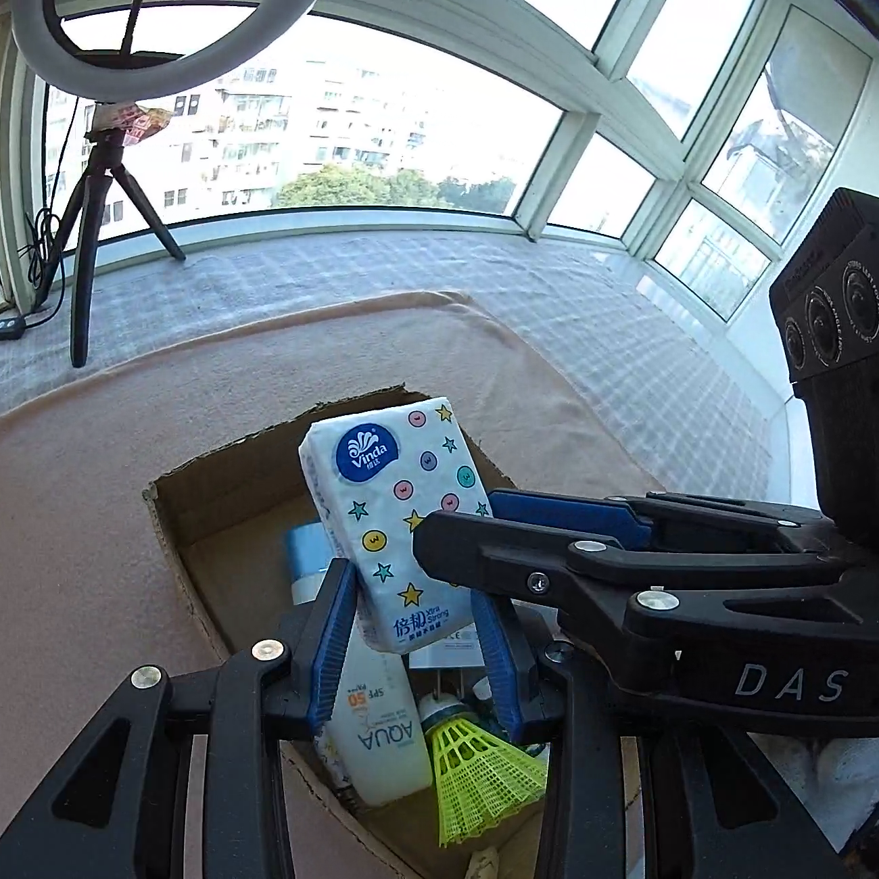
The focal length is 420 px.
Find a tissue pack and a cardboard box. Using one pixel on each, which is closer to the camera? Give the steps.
Tissue pack: pixel (376, 471), depth ≈ 12.3 cm
Cardboard box: pixel (222, 511), depth ≈ 21.0 cm
Compare the depths: 12.3 < 21.0
Answer: tissue pack
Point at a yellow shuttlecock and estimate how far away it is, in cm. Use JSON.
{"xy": [485, 779], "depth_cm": 13.4}
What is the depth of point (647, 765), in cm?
5.2
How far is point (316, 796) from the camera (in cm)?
11.0
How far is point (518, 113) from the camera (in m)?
0.542
